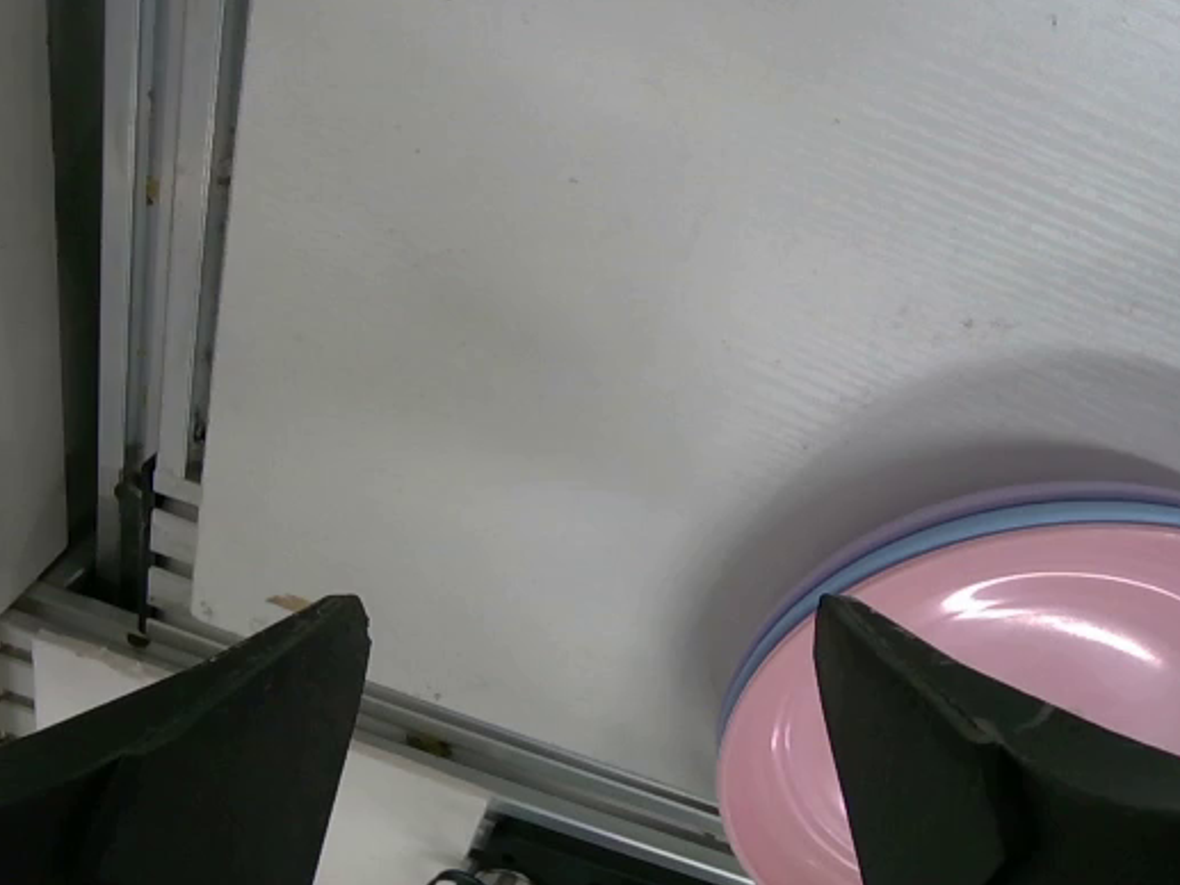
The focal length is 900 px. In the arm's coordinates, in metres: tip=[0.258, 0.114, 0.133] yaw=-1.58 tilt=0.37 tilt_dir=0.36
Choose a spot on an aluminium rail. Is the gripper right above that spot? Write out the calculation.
Aluminium rail: pixel (133, 299)
Spot straight below the gripper: (655, 356)
Offset right in the picture ≈ -0.188 m
Offset up in the picture ≈ -0.003 m
Picture right, in the arm's axes = (cos(yaw), sin(yaw)) = (cos(-1.58), sin(-1.58)) = (-0.009, -1.000)
Picture up, in the arm's axes = (-sin(yaw), cos(yaw)) = (1.000, -0.009)
Move = offset right * picture right + offset up * picture up = -0.188 * (-0.009, -1.000) + (-0.003) * (1.000, -0.009) = (-0.001, 0.188) m
New position = tip + move = (0.258, 0.114) + (-0.001, 0.188) = (0.257, 0.302) m
Distance to move = sqrt((-0.001)^2 + 0.188^2) = 0.188 m
Lined up (within 0.02 m)? 0.188 >= 0.02, so no
